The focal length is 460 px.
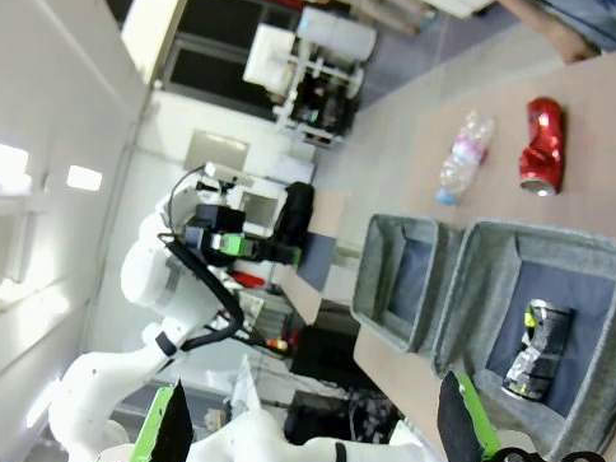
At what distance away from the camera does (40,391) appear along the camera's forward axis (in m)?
3.317

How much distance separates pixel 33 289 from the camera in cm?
302.6

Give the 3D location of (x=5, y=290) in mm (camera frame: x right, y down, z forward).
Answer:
(-2013, 369, 2655)

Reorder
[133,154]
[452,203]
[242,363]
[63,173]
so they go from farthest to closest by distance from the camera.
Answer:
[133,154] > [63,173] > [242,363] > [452,203]

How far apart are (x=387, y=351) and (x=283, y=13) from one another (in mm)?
4489

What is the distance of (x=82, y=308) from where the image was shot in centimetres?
424.8

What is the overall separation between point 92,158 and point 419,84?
2828 mm

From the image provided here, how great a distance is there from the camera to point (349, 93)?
4.429m

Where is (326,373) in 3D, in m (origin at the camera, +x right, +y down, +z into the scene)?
(0.087, 0.634, 2.028)

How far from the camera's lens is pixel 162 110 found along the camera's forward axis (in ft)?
15.504

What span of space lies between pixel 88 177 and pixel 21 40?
1.724 metres

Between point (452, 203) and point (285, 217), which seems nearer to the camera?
point (452, 203)

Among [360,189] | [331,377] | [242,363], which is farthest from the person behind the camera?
[360,189]

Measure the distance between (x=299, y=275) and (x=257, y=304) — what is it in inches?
9.73

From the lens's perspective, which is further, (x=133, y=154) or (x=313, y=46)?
(x=133, y=154)

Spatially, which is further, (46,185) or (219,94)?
(219,94)

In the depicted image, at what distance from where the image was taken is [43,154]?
2872 mm

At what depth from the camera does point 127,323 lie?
463.3 centimetres

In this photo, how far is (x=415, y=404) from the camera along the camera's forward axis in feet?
2.465

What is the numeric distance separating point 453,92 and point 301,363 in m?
1.962

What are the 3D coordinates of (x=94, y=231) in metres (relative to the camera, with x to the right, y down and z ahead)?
(-2.058, -0.024, 4.220)

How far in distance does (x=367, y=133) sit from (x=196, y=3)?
2276mm

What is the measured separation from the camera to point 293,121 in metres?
4.376
